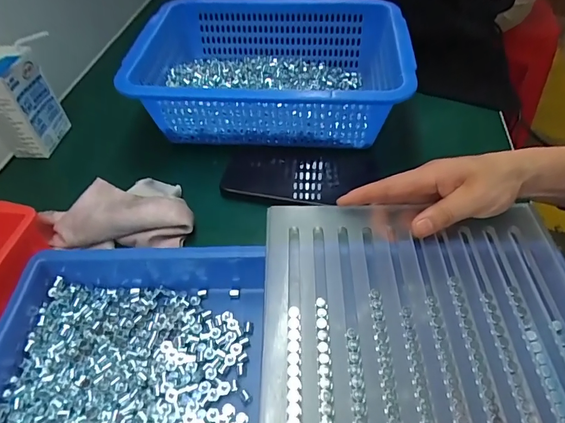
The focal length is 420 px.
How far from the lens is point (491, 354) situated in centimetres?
26.6

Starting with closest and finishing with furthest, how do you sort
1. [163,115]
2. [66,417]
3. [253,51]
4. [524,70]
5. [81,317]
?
[66,417] < [81,317] < [163,115] < [253,51] < [524,70]

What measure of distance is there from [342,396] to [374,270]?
3.97 inches

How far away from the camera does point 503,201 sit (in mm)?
322

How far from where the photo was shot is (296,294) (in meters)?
0.313

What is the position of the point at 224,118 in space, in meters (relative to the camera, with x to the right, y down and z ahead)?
(-0.063, -0.102, 0.458)

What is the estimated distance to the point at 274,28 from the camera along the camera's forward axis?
57.4cm

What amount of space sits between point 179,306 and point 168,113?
0.217m

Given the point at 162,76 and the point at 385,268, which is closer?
the point at 385,268

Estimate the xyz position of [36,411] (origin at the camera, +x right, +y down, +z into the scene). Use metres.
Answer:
(-0.167, 0.136, 0.283)

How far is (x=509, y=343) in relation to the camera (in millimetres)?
267

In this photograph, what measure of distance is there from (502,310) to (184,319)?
0.776 feet

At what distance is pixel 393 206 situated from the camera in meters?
0.349

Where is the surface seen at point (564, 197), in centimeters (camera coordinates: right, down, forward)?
(24.4, -1.2, 36.0)

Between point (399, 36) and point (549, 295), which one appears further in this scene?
point (399, 36)

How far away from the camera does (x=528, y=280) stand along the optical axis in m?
0.301

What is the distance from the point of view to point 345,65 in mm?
585

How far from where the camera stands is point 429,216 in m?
0.320

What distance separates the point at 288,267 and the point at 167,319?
0.108 metres

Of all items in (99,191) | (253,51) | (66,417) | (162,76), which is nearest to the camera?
(66,417)

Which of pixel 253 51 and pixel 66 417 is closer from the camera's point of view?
pixel 66 417

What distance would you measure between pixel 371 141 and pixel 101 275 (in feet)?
1.011

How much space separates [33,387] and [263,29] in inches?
19.52
